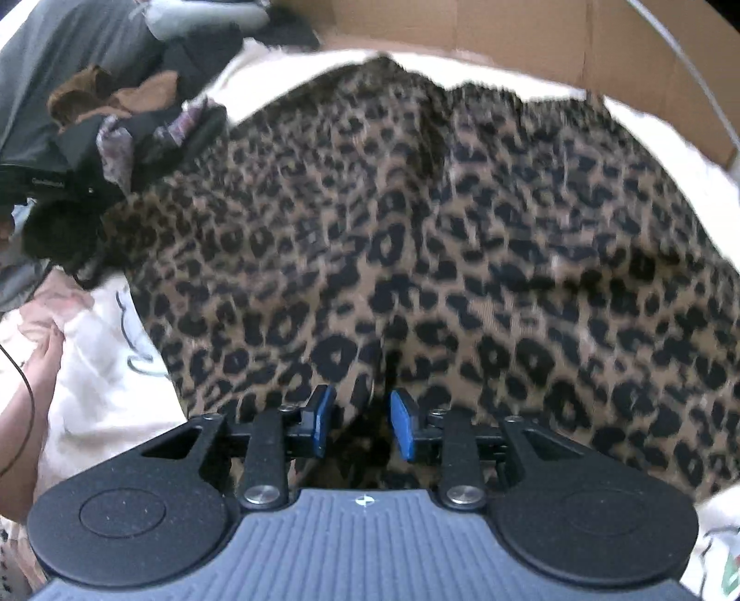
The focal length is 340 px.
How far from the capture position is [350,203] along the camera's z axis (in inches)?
10.25

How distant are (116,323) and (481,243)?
0.330m

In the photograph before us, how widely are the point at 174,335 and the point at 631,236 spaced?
34.4cm

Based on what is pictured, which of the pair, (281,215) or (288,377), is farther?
(281,215)

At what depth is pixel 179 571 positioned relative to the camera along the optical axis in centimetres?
3.4

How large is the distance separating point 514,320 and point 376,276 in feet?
0.304

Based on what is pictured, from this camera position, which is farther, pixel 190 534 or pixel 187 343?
pixel 187 343

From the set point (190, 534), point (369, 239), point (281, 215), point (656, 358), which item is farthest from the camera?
point (281, 215)

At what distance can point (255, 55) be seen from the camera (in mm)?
442

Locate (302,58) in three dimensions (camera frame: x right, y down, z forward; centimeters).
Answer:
(-9.7, -39.5, 41.9)

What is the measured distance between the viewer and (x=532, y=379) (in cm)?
17.7

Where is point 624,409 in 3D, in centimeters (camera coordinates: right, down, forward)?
(14.4, 5.2, 14.7)

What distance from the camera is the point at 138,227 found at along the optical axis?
1.028 feet

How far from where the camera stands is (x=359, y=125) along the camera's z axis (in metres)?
0.294

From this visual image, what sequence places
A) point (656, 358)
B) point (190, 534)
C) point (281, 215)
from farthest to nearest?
1. point (281, 215)
2. point (656, 358)
3. point (190, 534)

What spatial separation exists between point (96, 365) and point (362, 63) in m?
0.450

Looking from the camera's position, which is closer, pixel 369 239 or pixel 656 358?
pixel 656 358

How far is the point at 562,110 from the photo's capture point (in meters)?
0.253

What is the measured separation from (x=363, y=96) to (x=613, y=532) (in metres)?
0.388

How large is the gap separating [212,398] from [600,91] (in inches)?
21.87

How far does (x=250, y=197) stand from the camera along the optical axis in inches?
11.78

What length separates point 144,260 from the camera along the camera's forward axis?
30.0cm

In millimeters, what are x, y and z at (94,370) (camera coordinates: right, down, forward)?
(-267, 55, 260)
